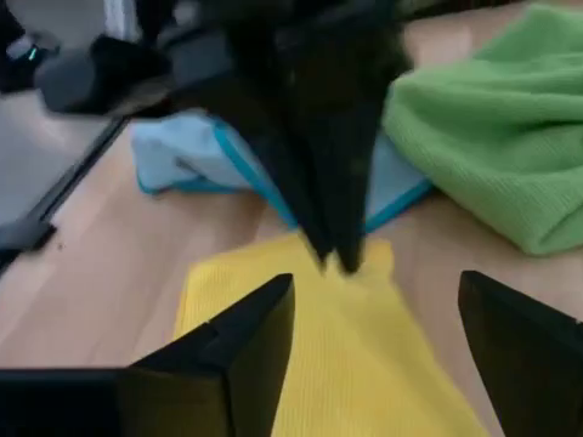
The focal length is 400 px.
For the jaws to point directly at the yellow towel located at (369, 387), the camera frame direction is down.
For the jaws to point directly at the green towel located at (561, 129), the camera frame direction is up.
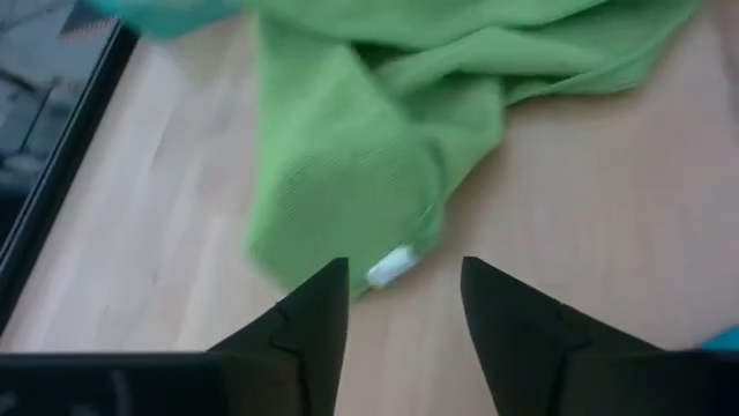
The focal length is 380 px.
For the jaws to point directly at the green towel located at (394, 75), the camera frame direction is up.
